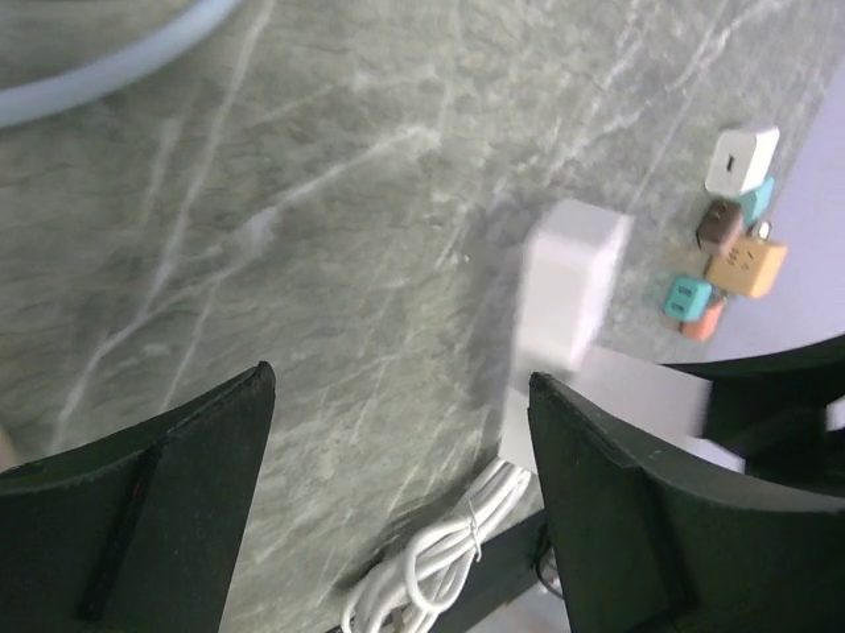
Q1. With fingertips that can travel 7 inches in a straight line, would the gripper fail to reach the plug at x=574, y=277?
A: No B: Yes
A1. A

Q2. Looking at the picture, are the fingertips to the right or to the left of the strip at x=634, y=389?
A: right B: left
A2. B

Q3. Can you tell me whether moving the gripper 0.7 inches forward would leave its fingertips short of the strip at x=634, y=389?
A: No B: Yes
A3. B

